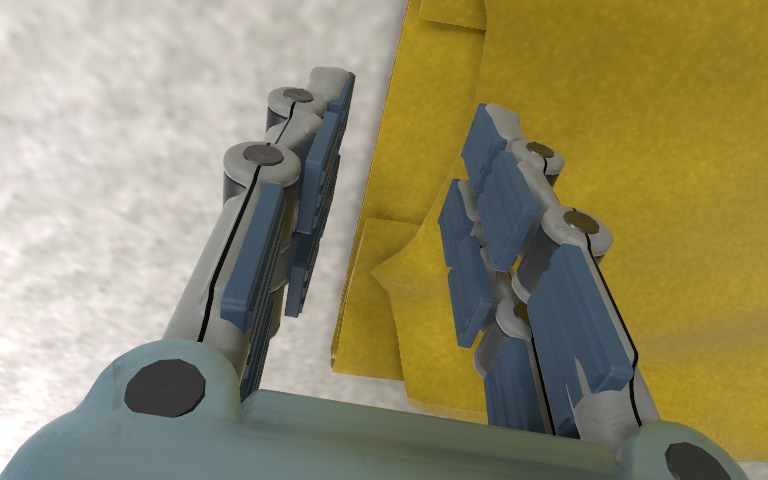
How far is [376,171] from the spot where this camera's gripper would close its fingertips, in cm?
6.7

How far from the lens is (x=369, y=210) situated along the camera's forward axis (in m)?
0.225

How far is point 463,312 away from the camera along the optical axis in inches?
5.07

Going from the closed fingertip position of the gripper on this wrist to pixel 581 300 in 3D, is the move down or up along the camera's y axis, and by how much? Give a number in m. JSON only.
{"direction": "down", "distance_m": 0.028}

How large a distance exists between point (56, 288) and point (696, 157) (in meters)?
0.327

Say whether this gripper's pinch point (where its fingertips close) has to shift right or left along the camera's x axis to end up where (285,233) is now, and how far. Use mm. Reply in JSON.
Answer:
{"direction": "left", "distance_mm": 26}

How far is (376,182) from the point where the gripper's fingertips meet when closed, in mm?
69

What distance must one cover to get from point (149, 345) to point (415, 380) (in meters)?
0.214

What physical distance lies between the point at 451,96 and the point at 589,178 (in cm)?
7.2

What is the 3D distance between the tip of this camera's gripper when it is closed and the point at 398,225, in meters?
0.081

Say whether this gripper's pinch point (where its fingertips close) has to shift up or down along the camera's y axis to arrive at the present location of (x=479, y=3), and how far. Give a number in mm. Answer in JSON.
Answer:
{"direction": "up", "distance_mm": 66}

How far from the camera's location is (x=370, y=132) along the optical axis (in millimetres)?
216

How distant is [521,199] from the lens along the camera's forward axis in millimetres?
106

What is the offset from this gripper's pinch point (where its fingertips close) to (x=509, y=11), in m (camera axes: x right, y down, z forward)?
(0.039, -0.062, 0.019)

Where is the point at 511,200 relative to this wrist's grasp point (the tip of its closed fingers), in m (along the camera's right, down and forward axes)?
(0.024, 0.009, -0.039)

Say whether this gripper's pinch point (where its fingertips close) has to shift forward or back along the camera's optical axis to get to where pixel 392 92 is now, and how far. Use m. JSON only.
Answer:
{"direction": "forward", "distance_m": 0.043}

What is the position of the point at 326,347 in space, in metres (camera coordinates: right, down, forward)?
(-0.036, 0.068, 0.302)

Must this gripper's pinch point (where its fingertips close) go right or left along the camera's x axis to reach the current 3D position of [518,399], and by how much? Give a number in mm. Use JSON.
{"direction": "right", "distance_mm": 23}

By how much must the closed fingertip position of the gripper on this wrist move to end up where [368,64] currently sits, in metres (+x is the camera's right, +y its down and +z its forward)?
(-0.011, -0.056, 0.051)

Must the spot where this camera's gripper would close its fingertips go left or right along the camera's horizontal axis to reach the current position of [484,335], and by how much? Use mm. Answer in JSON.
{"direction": "right", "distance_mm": 21}
